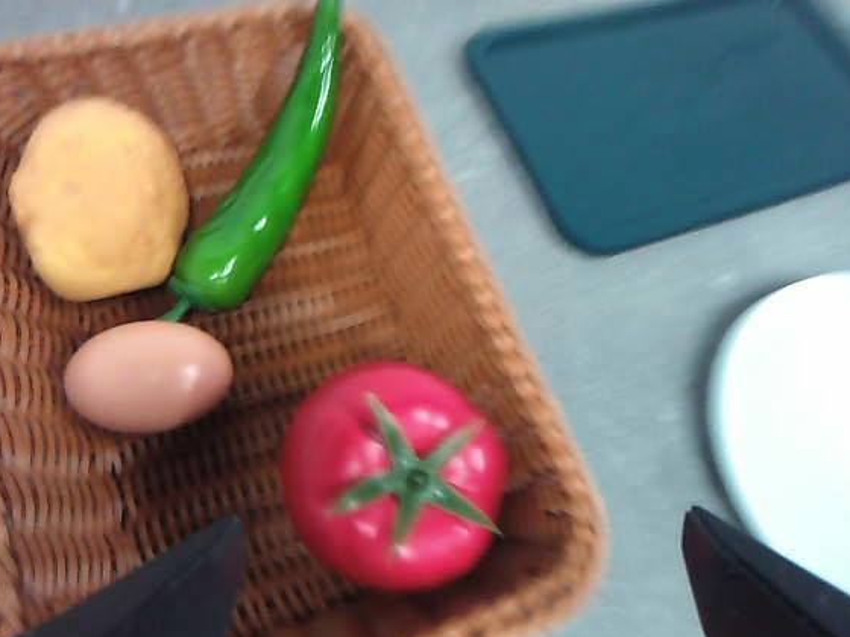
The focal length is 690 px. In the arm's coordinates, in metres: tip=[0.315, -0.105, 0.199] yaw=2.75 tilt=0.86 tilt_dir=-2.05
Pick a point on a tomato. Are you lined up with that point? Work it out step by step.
Tomato: pixel (396, 469)
Where the gripper would land if lowered straight down: (438, 623)
Offset right in the image ≈ -0.015 m
Offset up in the image ≈ 0.045 m
Image right, in the arm's axes = (cos(yaw), sin(yaw)) = (cos(2.75), sin(2.75)) = (-0.924, 0.382)
Image up, in the arm's axes = (-sin(yaw), cos(yaw)) = (-0.382, -0.924)
Move = offset right * image right + offset up * image up = -0.015 * (-0.924, 0.382) + 0.045 * (-0.382, -0.924) = (-0.003, -0.047) m
New position = tip + move = (0.315, -0.105) + (-0.003, -0.047) = (0.312, -0.152) m
Length of the move = sqrt((-0.003)^2 + (-0.047)^2) = 0.047 m
Lined up (within 0.02 m)? 0.047 >= 0.02, so no
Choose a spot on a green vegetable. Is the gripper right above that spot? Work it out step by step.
Green vegetable: pixel (231, 249)
Where the gripper would land if lowered straight down: (438, 623)
Offset right in the image ≈ -0.089 m
Offset up in the image ≈ 0.149 m
Image right, in the arm's axes = (cos(yaw), sin(yaw)) = (cos(2.75), sin(2.75)) = (-0.924, 0.382)
Image up, in the arm's axes = (-sin(yaw), cos(yaw)) = (-0.382, -0.924)
Move = offset right * image right + offset up * image up = -0.089 * (-0.924, 0.382) + 0.149 * (-0.382, -0.924) = (0.025, -0.172) m
New position = tip + move = (0.315, -0.105) + (0.025, -0.172) = (0.340, -0.277) m
Length of the move = sqrt(0.025^2 + (-0.172)^2) = 0.174 m
Lined up (within 0.02 m)? 0.174 >= 0.02, so no
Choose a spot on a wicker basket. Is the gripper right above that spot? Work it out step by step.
Wicker basket: pixel (380, 273)
Where the gripper would land if lowered straight down: (438, 623)
Offset right in the image ≈ -0.027 m
Offset up in the image ≈ 0.163 m
Image right, in the arm's axes = (cos(yaw), sin(yaw)) = (cos(2.75), sin(2.75)) = (-0.924, 0.382)
Image up, in the arm's axes = (-sin(yaw), cos(yaw)) = (-0.382, -0.924)
Move = offset right * image right + offset up * image up = -0.027 * (-0.924, 0.382) + 0.163 * (-0.382, -0.924) = (-0.037, -0.161) m
New position = tip + move = (0.315, -0.105) + (-0.037, -0.161) = (0.278, -0.266) m
Length of the move = sqrt((-0.037)^2 + (-0.161)^2) = 0.165 m
Lined up (within 0.02 m)? 0.165 >= 0.02, so no
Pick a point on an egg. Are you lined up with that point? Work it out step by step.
Egg: pixel (146, 378)
Where the gripper would land if lowered straight down: (438, 623)
Offset right in the image ≈ -0.109 m
Offset up in the image ≈ 0.086 m
Image right, in the arm's axes = (cos(yaw), sin(yaw)) = (cos(2.75), sin(2.75)) = (-0.924, 0.382)
Image up, in the arm's axes = (-sin(yaw), cos(yaw)) = (-0.382, -0.924)
Move = offset right * image right + offset up * image up = -0.109 * (-0.924, 0.382) + 0.086 * (-0.382, -0.924) = (0.068, -0.121) m
New position = tip + move = (0.315, -0.105) + (0.068, -0.121) = (0.383, -0.226) m
Length of the move = sqrt(0.068^2 + (-0.121)^2) = 0.139 m
Lined up (within 0.02 m)? 0.139 >= 0.02, so no
